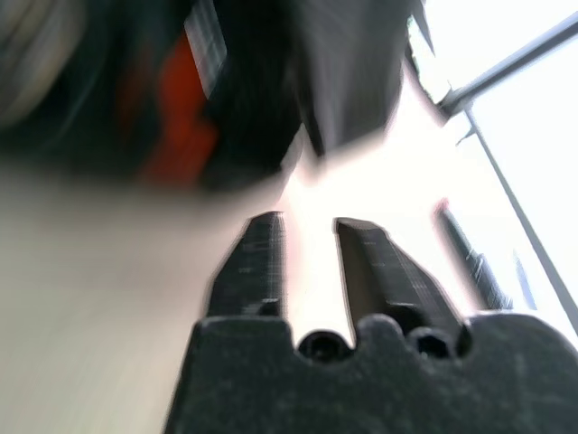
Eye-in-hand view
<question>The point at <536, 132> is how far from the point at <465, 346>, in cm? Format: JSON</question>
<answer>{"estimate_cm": 91.4}</answer>
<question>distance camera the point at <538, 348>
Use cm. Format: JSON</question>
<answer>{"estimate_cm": 5.6}</answer>
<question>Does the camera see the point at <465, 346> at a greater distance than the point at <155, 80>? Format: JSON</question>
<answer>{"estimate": false}</answer>
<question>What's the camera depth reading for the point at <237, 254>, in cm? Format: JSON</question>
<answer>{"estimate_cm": 8.5}</answer>
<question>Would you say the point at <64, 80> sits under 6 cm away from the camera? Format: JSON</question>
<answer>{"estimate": false}</answer>
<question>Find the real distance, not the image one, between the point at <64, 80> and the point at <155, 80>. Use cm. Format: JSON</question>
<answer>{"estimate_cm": 2.6}</answer>
